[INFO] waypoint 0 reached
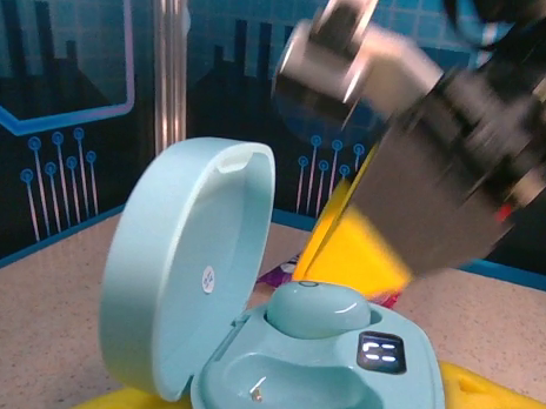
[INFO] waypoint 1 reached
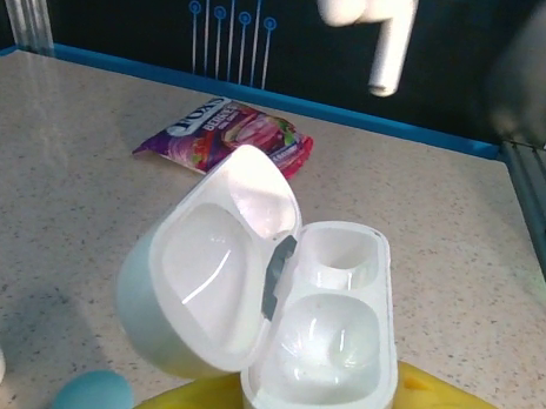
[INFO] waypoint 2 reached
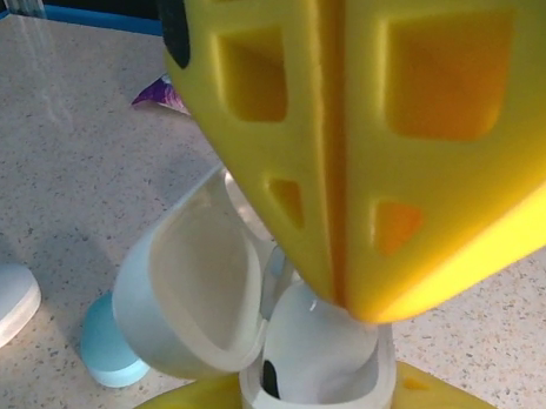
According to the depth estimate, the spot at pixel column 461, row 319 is 31.5 centimeters from the camera.
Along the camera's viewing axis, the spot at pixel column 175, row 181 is 42.5 centimeters out.
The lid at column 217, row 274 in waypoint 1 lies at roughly 6.5 centimeters from the camera.
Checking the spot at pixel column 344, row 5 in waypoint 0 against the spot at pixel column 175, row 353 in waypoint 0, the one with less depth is the spot at pixel column 175, row 353 in waypoint 0.
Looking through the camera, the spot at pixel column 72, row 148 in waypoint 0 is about 68.5 centimeters away.
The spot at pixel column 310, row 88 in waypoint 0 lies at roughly 22.1 centimeters from the camera.
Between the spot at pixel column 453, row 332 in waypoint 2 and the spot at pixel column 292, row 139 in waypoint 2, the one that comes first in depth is the spot at pixel column 292, row 139 in waypoint 2.
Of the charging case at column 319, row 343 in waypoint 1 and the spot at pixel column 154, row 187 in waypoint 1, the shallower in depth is the charging case at column 319, row 343 in waypoint 1.
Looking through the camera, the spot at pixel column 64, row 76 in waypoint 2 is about 57.0 centimeters away.
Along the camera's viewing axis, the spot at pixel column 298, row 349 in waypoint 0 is 7.7 centimeters out.
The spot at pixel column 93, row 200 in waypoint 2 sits 40.3 centimeters from the camera.
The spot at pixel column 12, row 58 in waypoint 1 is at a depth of 67.0 centimeters.
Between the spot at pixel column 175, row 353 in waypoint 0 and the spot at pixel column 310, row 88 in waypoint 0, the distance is 17.3 centimeters.
